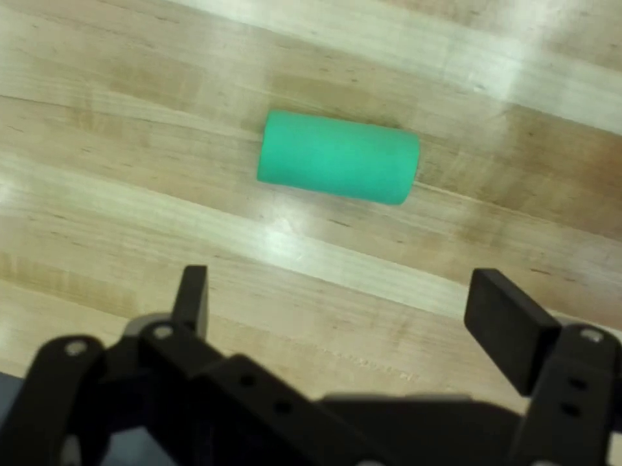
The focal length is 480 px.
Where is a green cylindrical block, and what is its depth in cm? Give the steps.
Location: (339, 156)
Opposite edges: (262, 143), (416, 171)
Size in pixels = √((416 − 262)² + (171 − 143)²) = 157 px
True size ≈ 7.4 cm
Depth = focal length × true size ÷ size in pixels = 480 × 7.4 ÷ 157 = 22.6 cm
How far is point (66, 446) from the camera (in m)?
0.080
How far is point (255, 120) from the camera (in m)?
0.258
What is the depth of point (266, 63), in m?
0.243
